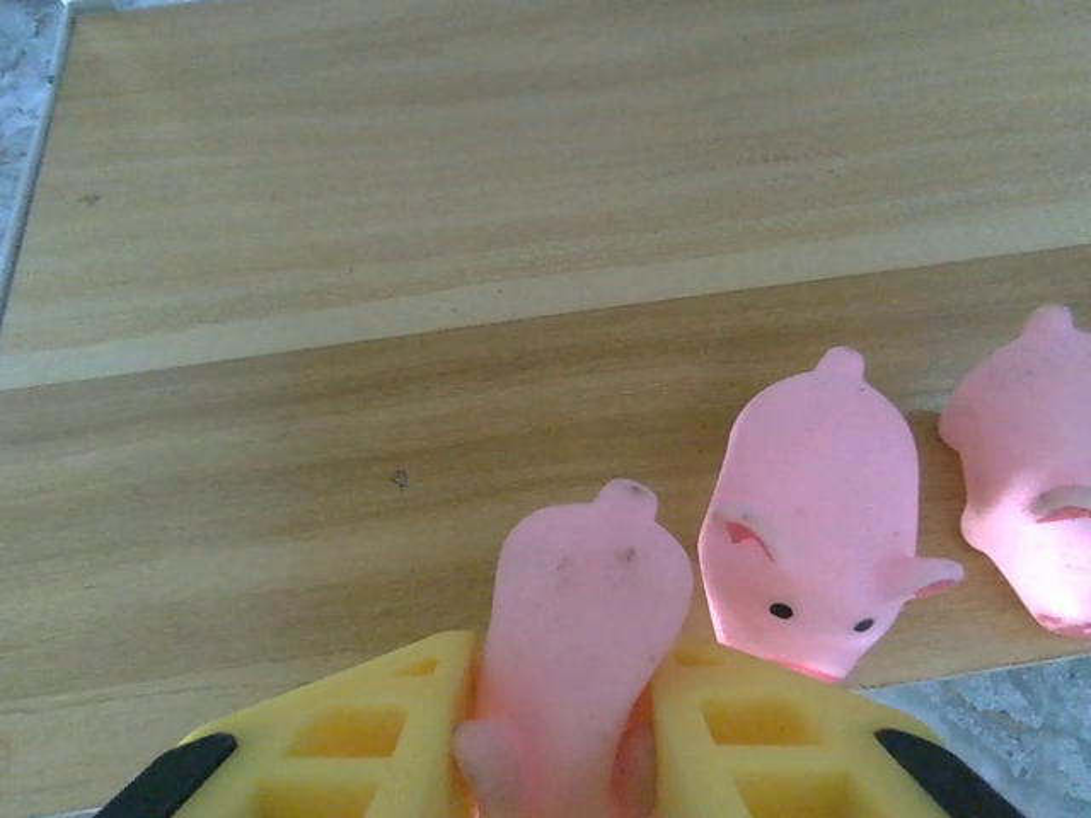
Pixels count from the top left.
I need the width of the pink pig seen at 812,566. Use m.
0.038 m
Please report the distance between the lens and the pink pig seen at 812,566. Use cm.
9.1 cm
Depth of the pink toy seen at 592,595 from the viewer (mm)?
75 mm
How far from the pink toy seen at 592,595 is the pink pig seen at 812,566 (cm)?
3.5 cm
